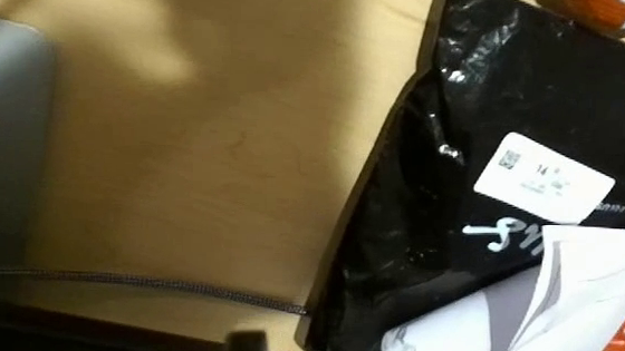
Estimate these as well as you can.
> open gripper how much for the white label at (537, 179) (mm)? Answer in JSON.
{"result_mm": 43}
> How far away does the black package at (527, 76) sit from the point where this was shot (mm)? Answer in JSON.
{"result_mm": 505}
